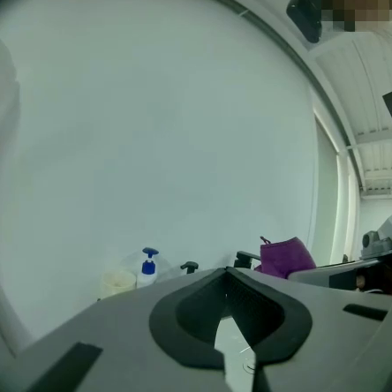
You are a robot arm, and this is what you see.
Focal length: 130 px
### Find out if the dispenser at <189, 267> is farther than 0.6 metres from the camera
nope

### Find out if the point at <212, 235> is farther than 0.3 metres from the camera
yep

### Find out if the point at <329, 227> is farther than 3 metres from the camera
nope

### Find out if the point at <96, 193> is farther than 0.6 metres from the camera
nope

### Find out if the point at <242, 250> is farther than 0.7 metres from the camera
nope

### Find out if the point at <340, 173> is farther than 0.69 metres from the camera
yep

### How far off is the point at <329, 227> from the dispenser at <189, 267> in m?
2.082 metres

